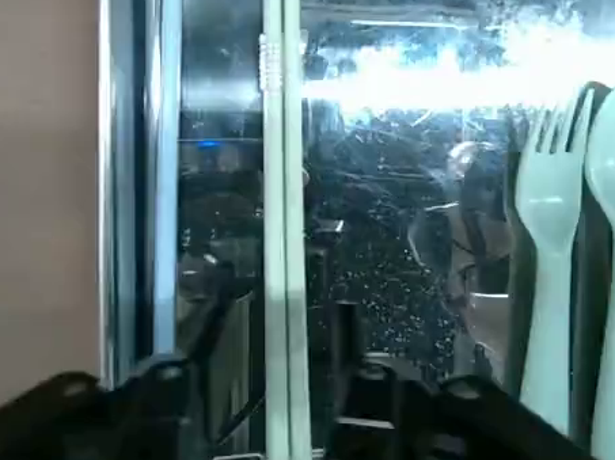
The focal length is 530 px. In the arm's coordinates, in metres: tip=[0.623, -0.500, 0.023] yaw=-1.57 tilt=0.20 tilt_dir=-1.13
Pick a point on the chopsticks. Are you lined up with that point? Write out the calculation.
Chopsticks: at (281, 232)
Going straight down, the gripper lands at: (280, 309)
Error right in the picture ≈ 0.001 m
Error up in the picture ≈ 0.026 m
Picture right, in the arm's axes = (cos(yaw), sin(yaw)) = (cos(-1.57), sin(-1.57)) = (0.001, -1.000)
Picture up, in the arm's axes = (-sin(yaw), cos(yaw)) = (1.000, 0.001)
Move = error right · picture right + error up · picture up = 0.001 · (0.001, -1.000) + 0.026 · (1.000, 0.001) = (0.026, -0.001) m
Target = tip + move = (0.623, -0.500) + (0.026, -0.001) = (0.649, -0.501) m
Length of the move = √(0.026² + (-0.001)²) = 0.026 m
Lined up (within 0.02 m)? 0.026 ≥ 0.02, so no
